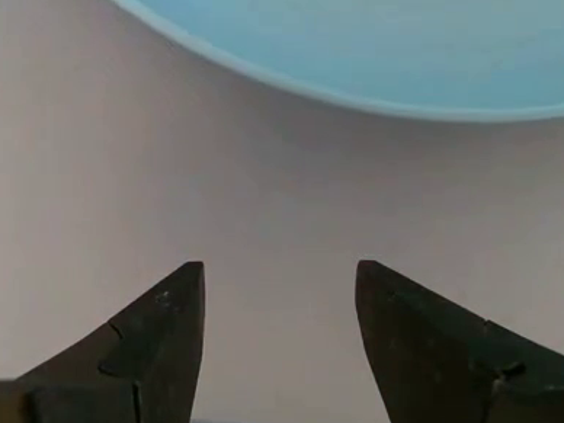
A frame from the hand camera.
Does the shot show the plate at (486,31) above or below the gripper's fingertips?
Above.
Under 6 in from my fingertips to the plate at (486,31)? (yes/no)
Yes.
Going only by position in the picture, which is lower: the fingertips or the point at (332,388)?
The point at (332,388).
